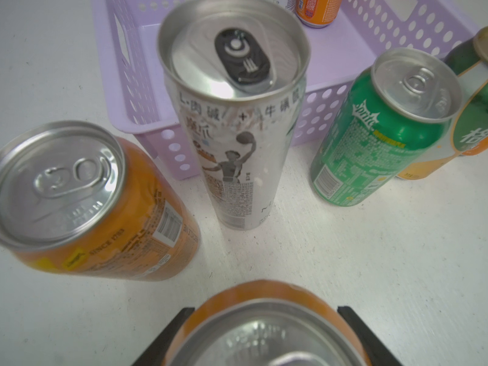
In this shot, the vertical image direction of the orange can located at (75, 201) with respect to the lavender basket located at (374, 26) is down.
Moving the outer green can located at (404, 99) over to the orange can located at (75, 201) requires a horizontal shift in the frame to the left.
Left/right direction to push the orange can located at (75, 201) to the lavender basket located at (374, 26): right.
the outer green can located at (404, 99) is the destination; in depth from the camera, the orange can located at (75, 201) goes farther
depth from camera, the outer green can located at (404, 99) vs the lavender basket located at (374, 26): closer
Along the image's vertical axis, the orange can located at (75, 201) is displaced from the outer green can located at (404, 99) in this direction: down.
